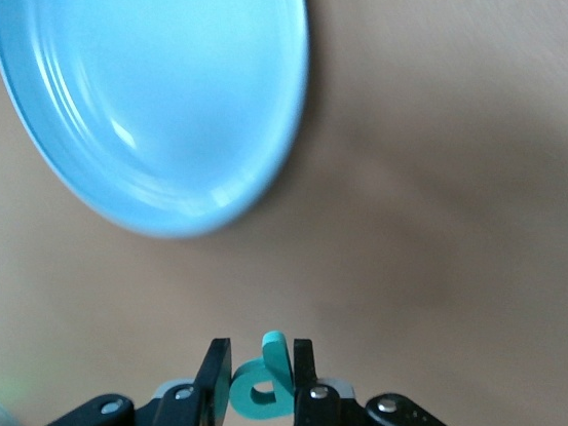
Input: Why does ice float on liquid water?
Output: Ice floats because it is less dense than liquid water.
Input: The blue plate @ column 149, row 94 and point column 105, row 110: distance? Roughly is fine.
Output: 4 centimeters
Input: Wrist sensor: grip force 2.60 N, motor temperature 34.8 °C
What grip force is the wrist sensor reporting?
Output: 2.60 N
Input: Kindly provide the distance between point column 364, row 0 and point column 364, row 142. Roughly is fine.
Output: 6 centimeters
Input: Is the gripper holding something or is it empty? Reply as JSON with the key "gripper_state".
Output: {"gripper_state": "holding something"}
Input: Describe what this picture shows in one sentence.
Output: A black robot gripper holds a teal object with a round hole in it, over a plain brownish surface with a blue plate on it.
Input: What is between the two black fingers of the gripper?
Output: A teal object with a hole
